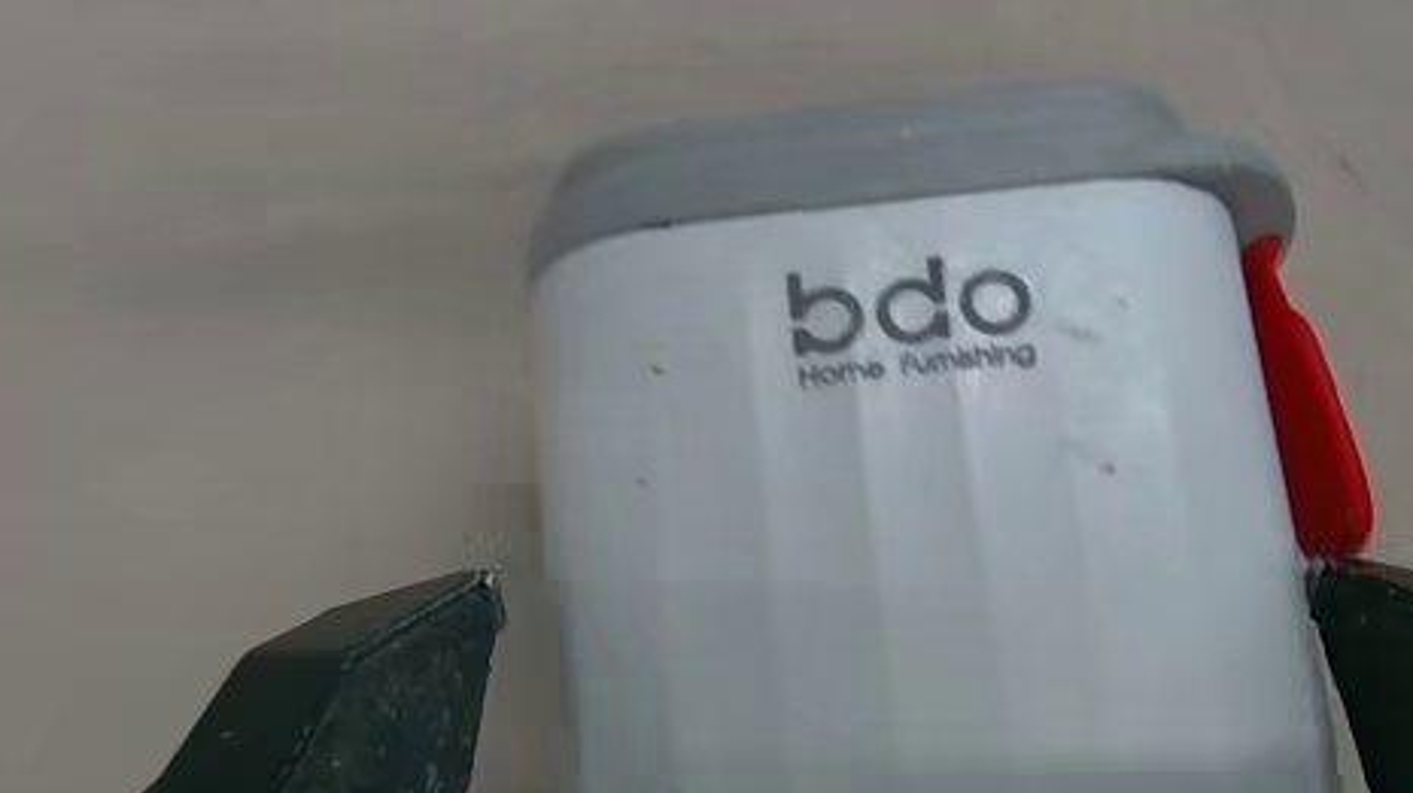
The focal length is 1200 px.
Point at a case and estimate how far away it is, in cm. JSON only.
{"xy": [925, 685], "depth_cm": 8.5}
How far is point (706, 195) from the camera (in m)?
0.097
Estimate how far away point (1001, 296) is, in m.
0.093
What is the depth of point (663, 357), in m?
0.094
